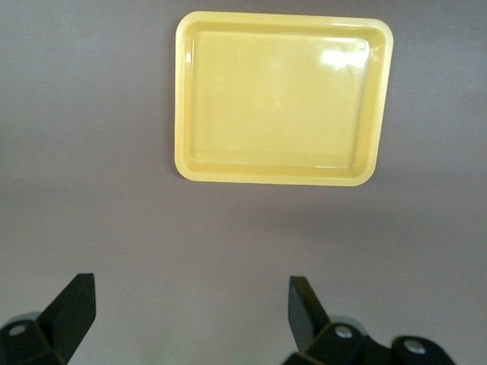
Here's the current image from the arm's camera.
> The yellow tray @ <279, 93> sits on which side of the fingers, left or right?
right
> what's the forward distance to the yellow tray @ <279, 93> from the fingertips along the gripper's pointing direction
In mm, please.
401
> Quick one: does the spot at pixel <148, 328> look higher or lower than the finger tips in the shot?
lower
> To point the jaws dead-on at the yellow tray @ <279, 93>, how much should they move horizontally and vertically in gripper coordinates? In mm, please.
119 right / 129 up
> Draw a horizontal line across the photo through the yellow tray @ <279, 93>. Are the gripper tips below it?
yes
